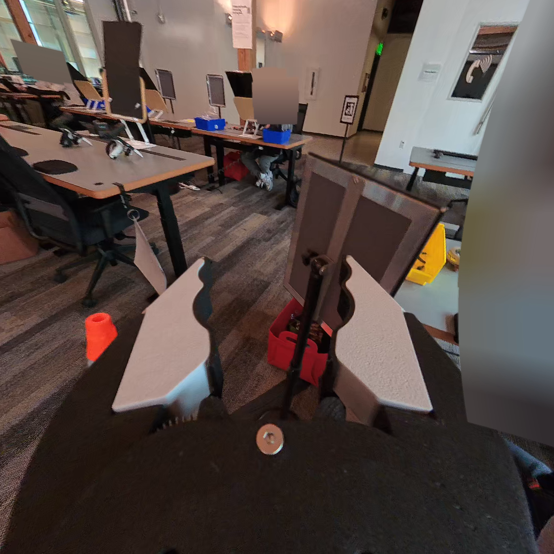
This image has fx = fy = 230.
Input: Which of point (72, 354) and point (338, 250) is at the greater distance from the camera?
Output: Point (72, 354).
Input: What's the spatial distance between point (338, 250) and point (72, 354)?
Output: Approximately 1.52 meters.
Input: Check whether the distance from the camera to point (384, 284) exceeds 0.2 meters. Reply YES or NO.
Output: YES.
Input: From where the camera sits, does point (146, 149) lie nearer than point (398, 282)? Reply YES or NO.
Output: NO.
